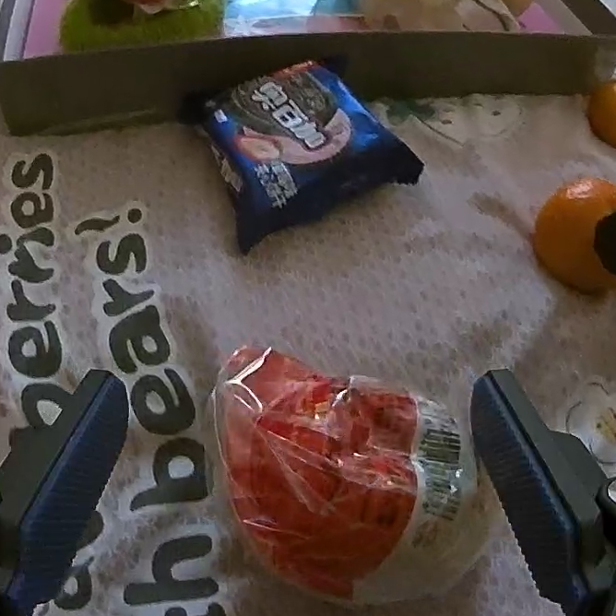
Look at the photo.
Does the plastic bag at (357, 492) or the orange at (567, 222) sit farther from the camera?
the orange
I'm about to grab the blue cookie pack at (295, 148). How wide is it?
about 5.5 centimeters
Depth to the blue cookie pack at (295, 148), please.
about 18.8 centimeters
